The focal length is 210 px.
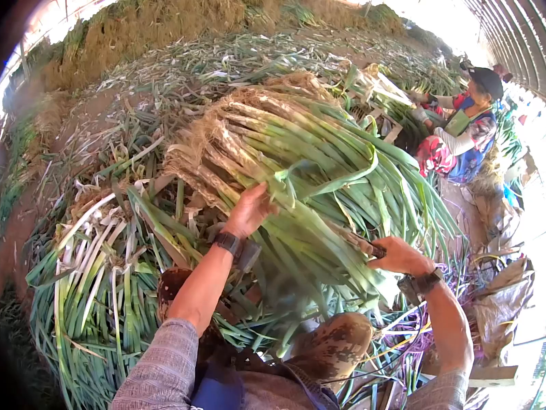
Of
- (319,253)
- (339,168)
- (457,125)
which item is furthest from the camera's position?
(457,125)

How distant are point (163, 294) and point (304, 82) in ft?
3.275

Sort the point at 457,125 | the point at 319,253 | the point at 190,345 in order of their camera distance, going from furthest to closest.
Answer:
1. the point at 457,125
2. the point at 319,253
3. the point at 190,345

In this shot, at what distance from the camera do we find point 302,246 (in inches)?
20.55

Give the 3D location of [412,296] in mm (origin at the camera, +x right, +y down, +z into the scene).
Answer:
(280, 189, 329)

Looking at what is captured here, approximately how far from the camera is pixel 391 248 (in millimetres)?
369

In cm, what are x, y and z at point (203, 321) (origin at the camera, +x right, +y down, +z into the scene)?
(-13.4, 21.3, 33.3)

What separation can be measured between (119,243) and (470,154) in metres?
1.804

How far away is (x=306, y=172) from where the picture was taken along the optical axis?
0.609 meters

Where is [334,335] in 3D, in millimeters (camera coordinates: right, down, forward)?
(123, 274, 365)

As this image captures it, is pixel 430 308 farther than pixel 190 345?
Yes

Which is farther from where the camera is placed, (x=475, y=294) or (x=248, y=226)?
(x=475, y=294)

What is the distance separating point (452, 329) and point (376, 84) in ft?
3.892

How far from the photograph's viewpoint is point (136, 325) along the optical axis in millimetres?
600

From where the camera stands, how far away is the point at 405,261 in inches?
12.95

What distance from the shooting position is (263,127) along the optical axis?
0.682 metres

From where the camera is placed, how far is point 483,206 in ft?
4.076

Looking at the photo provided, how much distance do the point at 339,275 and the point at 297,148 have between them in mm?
381

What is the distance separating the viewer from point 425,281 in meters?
0.294

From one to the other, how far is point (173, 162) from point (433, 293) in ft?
2.770

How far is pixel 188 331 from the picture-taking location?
265mm

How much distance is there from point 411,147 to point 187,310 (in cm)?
145.9

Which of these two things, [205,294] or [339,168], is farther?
[339,168]
